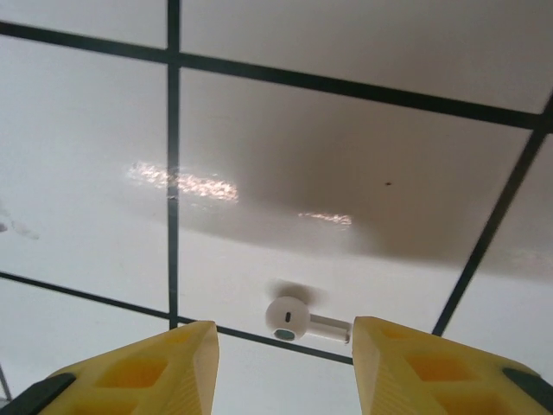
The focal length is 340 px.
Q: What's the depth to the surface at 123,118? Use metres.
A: 0.105 metres
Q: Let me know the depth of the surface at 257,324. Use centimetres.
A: 13.5 centimetres
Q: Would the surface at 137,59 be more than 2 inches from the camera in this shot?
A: yes
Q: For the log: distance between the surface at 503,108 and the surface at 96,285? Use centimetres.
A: 15.5 centimetres
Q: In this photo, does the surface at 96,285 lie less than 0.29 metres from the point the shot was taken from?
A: yes
